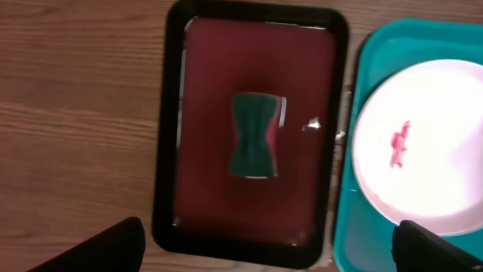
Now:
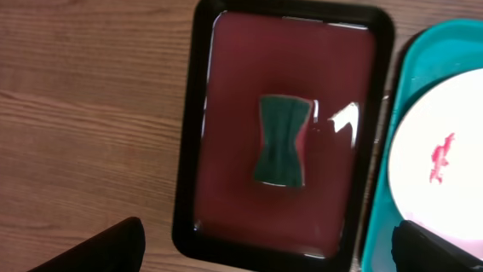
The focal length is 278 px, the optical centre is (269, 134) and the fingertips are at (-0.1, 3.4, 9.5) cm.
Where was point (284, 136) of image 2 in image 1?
[255, 130]
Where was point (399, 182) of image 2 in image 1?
[365, 167]
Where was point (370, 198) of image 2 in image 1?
[338, 185]
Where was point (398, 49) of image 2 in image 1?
[355, 47]
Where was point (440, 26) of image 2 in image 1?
[390, 26]
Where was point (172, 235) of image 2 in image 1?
[152, 233]
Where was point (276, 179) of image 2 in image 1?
[250, 171]
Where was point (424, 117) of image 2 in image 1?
[382, 107]
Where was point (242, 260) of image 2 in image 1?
[223, 252]
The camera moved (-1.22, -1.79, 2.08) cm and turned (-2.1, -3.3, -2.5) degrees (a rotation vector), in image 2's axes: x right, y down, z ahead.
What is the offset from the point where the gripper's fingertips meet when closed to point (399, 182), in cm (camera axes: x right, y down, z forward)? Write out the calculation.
Same point in image 1: (365, 167)
Lens distortion: small
Without the rotation = (365, 167) rotated by (2.1, 3.3, 2.5) degrees = (382, 162)
Shift in y = 162 - 182 = -20 px
Pixels from centre = 162 - 134 = 28 px
Depth = (focal length * move down - pixels from centre * move ahead) / shift = (278 * (-1.79) - 28 * 2.08) / (-20) = (-497.62 - 58.24) / (-20) = -555.86 / (-20) = 27.8 cm
Right of the camera = (x - centre x) * depth / focal length = (399 - 269) * 27.8 / 278 = 13.0 cm
Down from the camera = (y - centre y) * depth / focal length = (182 - 134) * 27.8 / 278 = 4.8 cm
Offset = (right, down, depth) - fingertips = (13.0, 4.8, 27.8) - (-0.1, 3.4, 9.5) = (13.1, 1.4, 18.3) cm
Is that point where the fingertips would close? no
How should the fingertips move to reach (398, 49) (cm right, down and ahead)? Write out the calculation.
Same point in image 1: (355, 47)
Lens distortion: small
Without the rotation = (355, 47) rotated by (2.1, 3.3, 2.5) degrees = (378, 38)
Shift in x = 378 - 398 = -20 px
Pixels from centre = 378 - 269 = 109 px
Depth = (focal length * move right - pixels from centre * move ahead) / shift = (278 * (-1.22) - 109 * 2.08) / (-20) = (-339.16 - 226.72) / (-20) = -565.88 / (-20) = 28.3 cm
Right of the camera: about 13.2 cm
Down from the camera: about -8.8 cm
Offset = (right, down, depth) - fingertips = (13.2, -8.8, 28.3) - (-0.1, 3.4, 9.5) = (13.3, -12.2, 18.8) cm
Is that point where the fingertips would close? no
